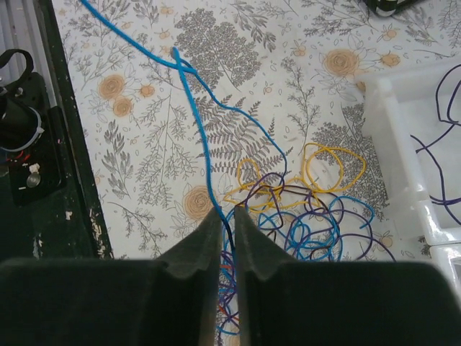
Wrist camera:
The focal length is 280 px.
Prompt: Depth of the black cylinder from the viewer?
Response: 34.9 cm

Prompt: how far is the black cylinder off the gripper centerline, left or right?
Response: 26.3 cm to the left

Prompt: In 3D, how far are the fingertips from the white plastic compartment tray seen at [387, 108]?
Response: 17.3 cm

